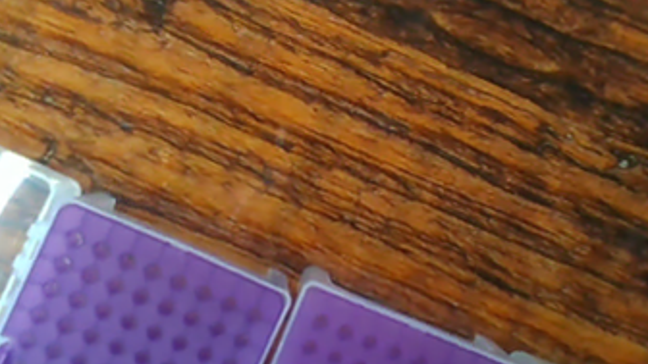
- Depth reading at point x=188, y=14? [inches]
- Around 12.8 in.
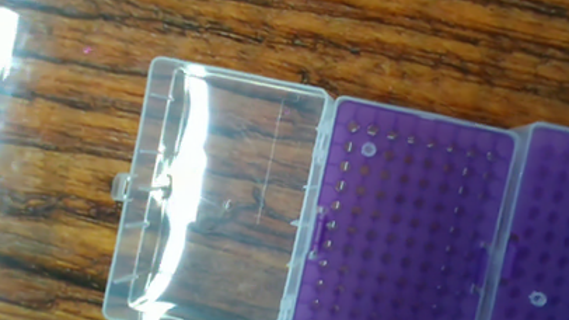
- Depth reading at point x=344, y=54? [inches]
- Around 12.5 in.
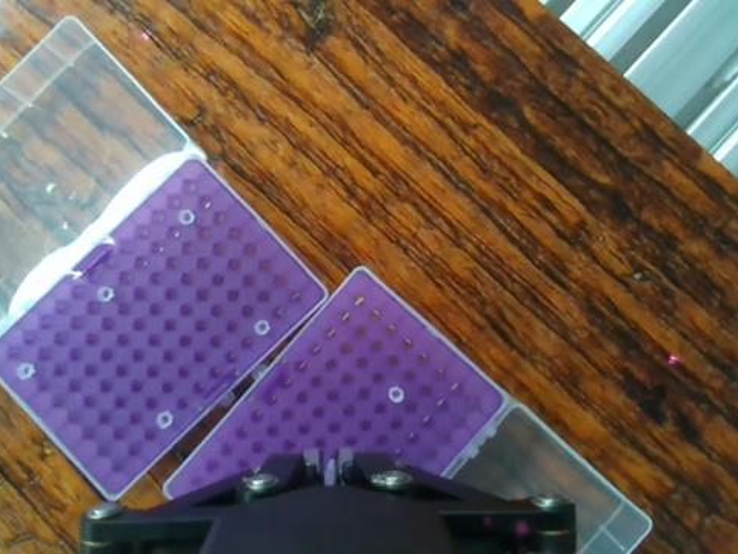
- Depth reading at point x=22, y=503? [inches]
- Around 12.8 in.
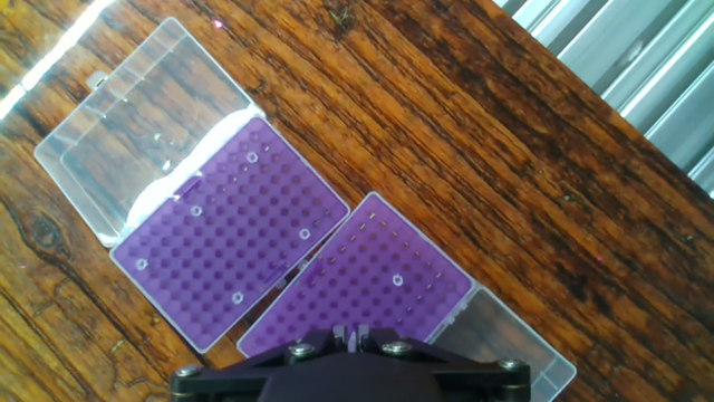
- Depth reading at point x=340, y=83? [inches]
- Around 13.5 in.
